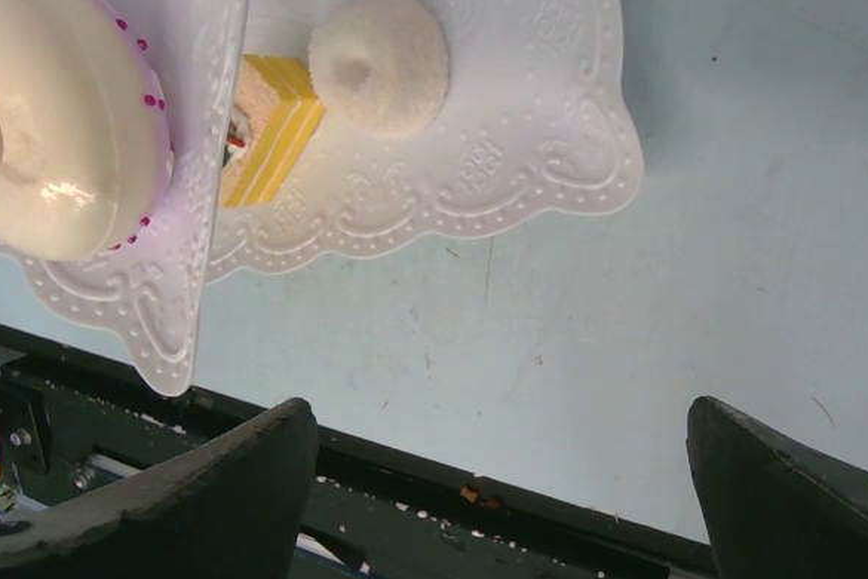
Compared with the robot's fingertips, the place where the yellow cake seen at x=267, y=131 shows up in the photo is higher.
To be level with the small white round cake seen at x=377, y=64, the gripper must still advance 153 millimetres.
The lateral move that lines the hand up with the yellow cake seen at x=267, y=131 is 97 millimetres to the left.
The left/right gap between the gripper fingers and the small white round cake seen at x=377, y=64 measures 46 millimetres to the left.
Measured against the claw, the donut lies left.
